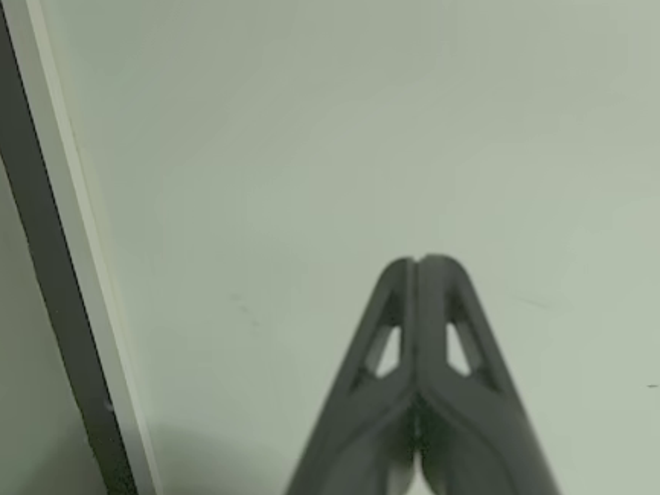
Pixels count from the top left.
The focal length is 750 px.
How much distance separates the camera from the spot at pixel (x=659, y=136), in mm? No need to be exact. 324 millimeters.
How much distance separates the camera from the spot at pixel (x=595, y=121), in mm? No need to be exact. 326 millimeters.
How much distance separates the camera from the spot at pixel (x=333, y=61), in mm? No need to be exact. 365 millimeters.
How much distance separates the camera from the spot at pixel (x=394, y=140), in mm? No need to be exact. 366 millimeters.
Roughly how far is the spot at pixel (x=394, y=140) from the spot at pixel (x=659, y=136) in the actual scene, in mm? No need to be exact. 124 millimeters.
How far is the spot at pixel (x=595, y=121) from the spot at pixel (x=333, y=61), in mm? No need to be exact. 128 millimeters.
